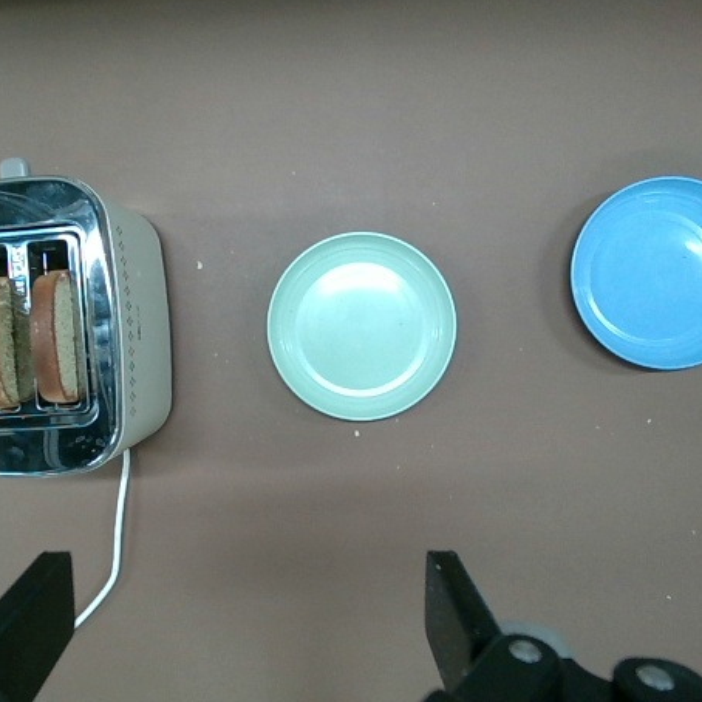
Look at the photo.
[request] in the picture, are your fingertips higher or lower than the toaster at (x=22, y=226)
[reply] In the picture, the fingertips appear lower than the toaster at (x=22, y=226).
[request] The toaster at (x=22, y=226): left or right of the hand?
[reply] It's left for the toaster at (x=22, y=226).
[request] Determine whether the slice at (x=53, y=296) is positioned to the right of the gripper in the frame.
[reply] No
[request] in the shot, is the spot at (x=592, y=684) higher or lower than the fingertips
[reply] In the shot, the spot at (x=592, y=684) appears lower than the fingertips.
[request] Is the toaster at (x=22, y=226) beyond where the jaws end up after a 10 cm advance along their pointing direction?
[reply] Yes
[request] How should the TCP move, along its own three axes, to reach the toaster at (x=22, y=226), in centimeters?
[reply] It's 21 cm to the left, 12 cm up and 33 cm forward in the gripper's frame.
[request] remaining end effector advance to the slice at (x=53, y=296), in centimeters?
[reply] Roughly 30 cm ahead of the tips.
